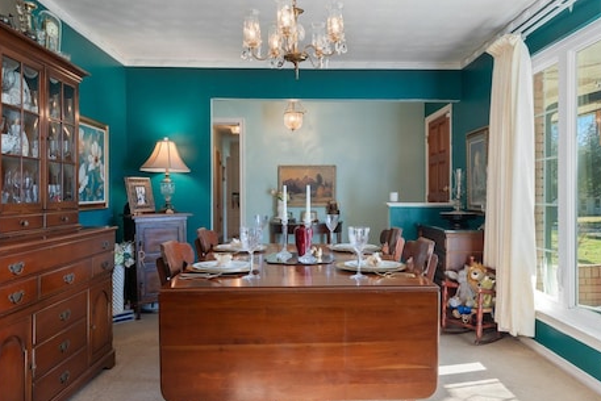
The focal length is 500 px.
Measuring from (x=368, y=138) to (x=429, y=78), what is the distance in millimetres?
2037

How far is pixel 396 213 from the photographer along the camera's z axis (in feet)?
16.0

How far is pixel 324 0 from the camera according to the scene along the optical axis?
133 inches

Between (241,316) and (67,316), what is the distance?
122cm

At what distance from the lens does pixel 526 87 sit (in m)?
3.41

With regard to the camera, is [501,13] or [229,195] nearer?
[501,13]

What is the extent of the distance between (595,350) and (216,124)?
5280 millimetres

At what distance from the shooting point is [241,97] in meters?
4.99

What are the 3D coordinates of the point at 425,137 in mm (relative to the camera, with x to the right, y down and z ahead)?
(1698, -856, 6744)

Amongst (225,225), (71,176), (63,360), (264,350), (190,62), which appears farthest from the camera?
(225,225)

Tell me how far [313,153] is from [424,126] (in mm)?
1555

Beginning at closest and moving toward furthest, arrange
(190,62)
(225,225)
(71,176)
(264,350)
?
(264,350) → (71,176) → (190,62) → (225,225)

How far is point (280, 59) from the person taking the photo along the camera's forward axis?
2.78 metres

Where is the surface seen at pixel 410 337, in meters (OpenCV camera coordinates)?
(0.42, 0.52, 1.92)

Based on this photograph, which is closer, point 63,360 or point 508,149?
point 63,360

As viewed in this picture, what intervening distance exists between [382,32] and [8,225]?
2978 mm

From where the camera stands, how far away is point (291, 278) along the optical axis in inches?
82.0

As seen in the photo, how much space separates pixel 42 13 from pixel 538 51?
10.5ft

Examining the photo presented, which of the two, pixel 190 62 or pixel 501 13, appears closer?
pixel 501 13

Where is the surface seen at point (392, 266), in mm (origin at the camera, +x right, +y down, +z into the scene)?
(420, 298, 2273)

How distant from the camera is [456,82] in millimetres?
4982

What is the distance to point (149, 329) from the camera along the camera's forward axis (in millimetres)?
4099

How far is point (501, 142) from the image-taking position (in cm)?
358
